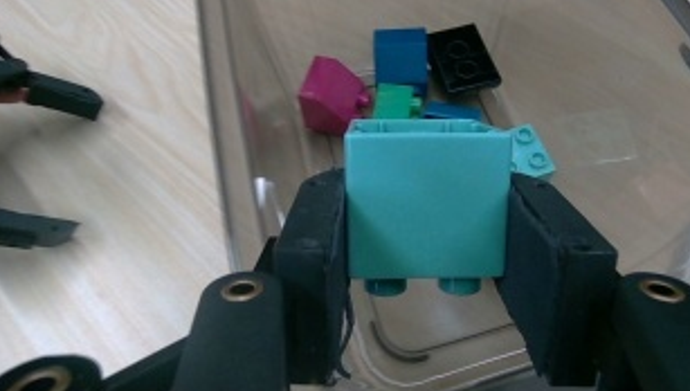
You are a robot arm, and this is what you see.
d_depth(the point at x=365, y=299, the teal brick located at x=423, y=201):
0.166 meters
the point at x=668, y=194 camera range:
0.263 meters
excess range of the point at x=520, y=95 relative to the point at x=677, y=207:
0.040 meters
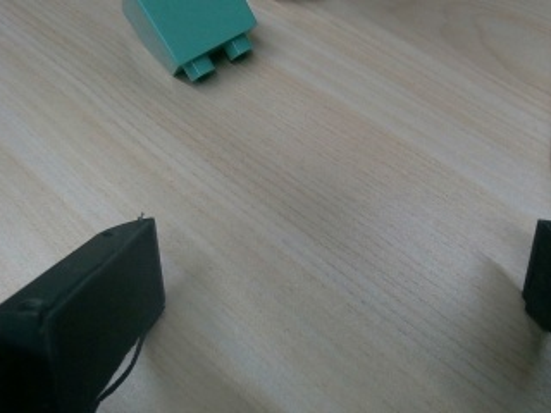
the teal brick located at x=190, y=30 camera range:
0.123 meters
excess range of the point at x=450, y=85 relative to the point at x=522, y=236:
0.027 meters
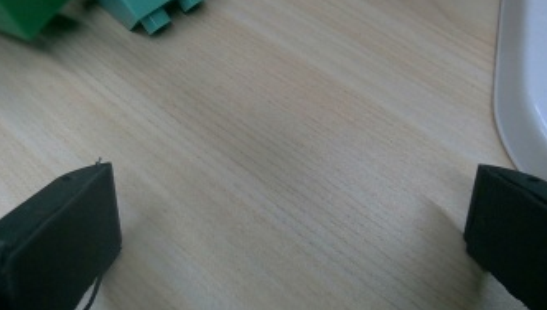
the point at x=305, y=289 camera range:
0.092 meters
